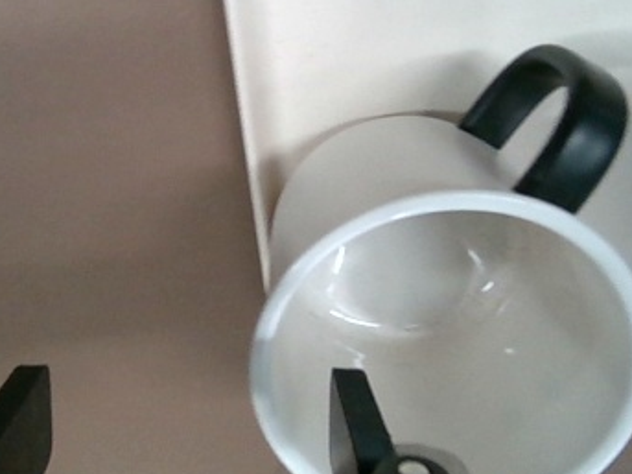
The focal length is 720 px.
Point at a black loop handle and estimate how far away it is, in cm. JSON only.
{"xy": [581, 150], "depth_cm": 16.2}
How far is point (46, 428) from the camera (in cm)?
15.8
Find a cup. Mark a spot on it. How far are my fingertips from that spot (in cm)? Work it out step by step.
Where the fingertips would meet: at (187, 423), depth ~ 16.4 cm
Cup: at (437, 273), depth ~ 24.7 cm
Forward = object depth - fingertip depth = 24.7 - 16.4 = 8.3 cm
Right of the fingertips ~ 8.1 cm
Down from the fingertips ~ -2.0 cm
Straight-line distance = sqrt(forward**2 + right**2 + down**2) = sqrt(8.3**2 + 8.1**2 + (-2.0)**2) = 11.8 cm
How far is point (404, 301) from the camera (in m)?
0.252
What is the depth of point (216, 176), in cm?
25.3
